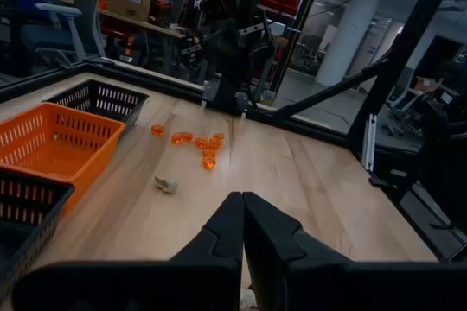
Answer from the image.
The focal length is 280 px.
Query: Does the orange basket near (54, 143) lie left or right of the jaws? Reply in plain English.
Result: The answer is left.
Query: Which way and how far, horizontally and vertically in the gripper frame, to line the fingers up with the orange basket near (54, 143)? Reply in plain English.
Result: It's 0.247m left and 0.059m down in the gripper's frame.
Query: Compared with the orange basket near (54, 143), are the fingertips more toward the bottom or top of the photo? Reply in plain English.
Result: The fingertips are nearer the bottom of the photo than the orange basket near (54, 143).
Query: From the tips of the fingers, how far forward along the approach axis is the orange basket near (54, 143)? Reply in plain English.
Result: Roughly 0.275m.
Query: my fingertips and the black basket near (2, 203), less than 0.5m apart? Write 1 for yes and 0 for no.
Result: 1
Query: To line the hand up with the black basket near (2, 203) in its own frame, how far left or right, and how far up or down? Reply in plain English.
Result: The sideways and vertical offset from the gripper's axis to the black basket near (2, 203) is 0.216m left and 0.073m down.
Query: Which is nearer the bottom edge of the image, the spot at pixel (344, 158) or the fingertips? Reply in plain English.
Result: The fingertips are closer to the bottom edge than the spot at pixel (344, 158).
